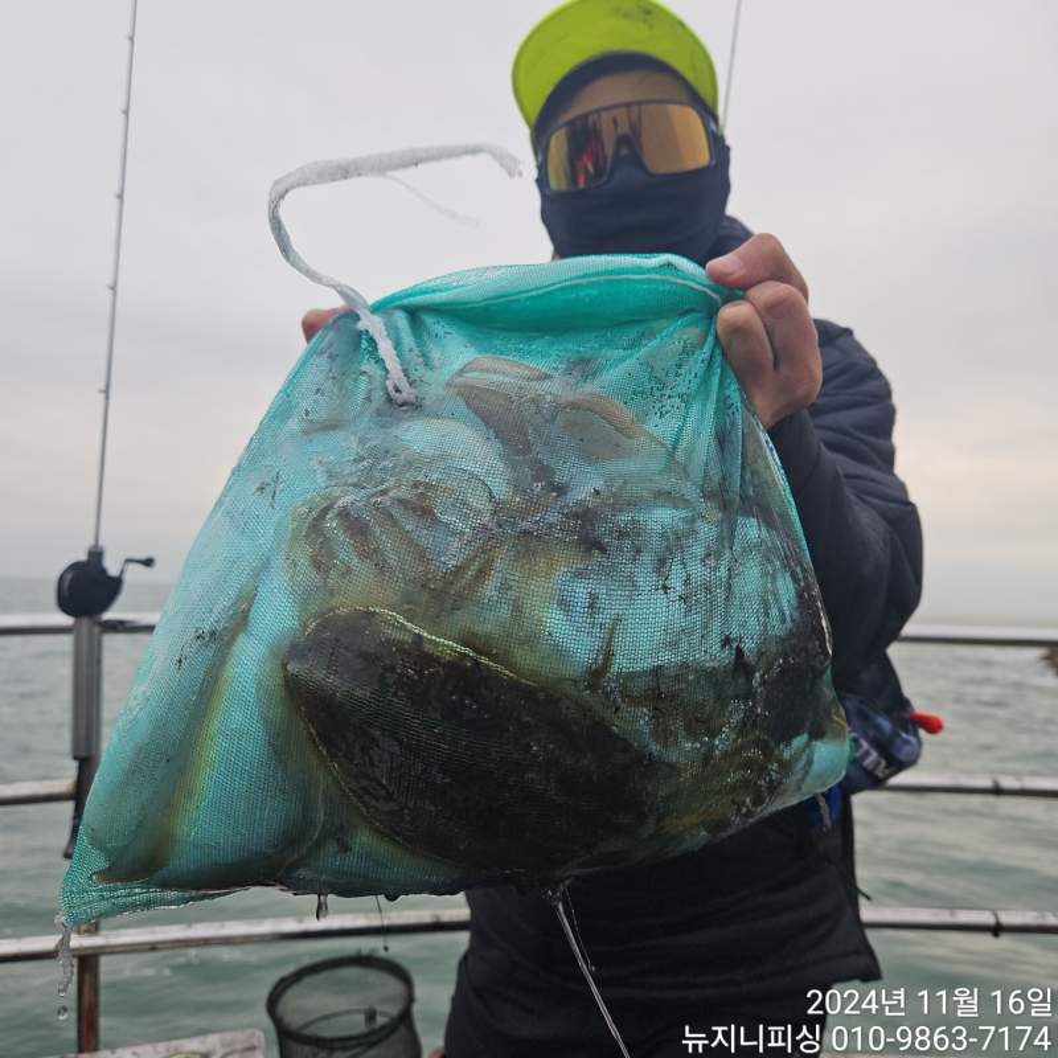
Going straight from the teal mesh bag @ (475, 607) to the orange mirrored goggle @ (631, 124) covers 0.546 m.
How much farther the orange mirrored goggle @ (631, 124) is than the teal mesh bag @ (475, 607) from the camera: 0.363 m.
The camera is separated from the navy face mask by 0.886 m.
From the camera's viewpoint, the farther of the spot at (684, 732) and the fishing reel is the fishing reel.
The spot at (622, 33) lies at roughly 0.873 m from the camera.
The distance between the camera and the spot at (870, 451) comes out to 0.755 m.
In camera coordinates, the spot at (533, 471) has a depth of 0.550 m.
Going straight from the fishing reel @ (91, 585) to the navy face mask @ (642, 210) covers 0.627 m.
